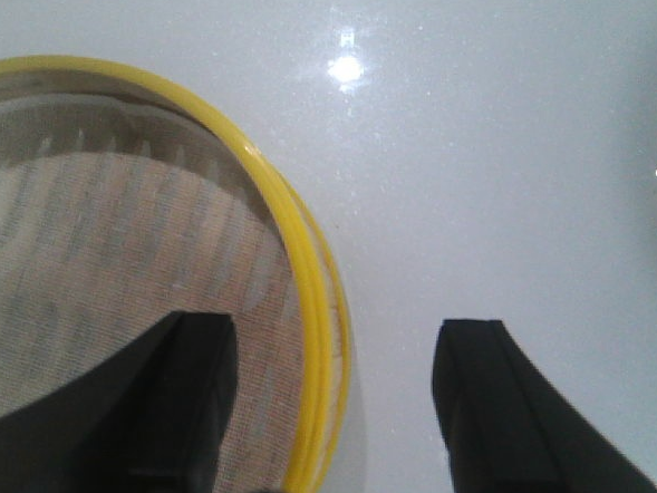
Operator: distance camera the spot at column 296, row 129
Give it in centimetres. Tell me briefly.
Robot: Somewhere near 25.7cm.
Operator: So how far is the spot at column 598, row 78 from the spot at column 527, row 446 in centimetres? Tell me briefly.
Robot: I'd say 21.3cm.
Operator: Tell me: the spot at column 459, row 325 or the spot at column 174, row 195, which is nearer the camera? Tell me briefly.
Robot: The spot at column 459, row 325.
